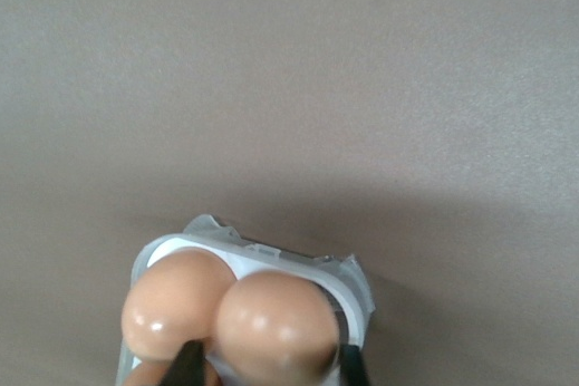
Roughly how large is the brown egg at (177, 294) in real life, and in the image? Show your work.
True size ≈ 4.4 cm
Endpoints: (149, 359), (198, 249)
Size in pixels = √((198 − 149)² + (359 − 249)²) = 120 px
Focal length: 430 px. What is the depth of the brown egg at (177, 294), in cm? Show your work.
Distance from the camera = focal length × true size / size in pixels = 430 × 4.4 / 120 = 15.8 cm
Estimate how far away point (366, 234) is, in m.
0.192
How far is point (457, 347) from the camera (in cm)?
18.4
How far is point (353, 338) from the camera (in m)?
0.161
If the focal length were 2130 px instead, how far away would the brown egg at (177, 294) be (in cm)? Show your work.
Distance from the camera = focal length × true size / size in pixels = 2130 × 4.4 / 120 = 78.1 cm
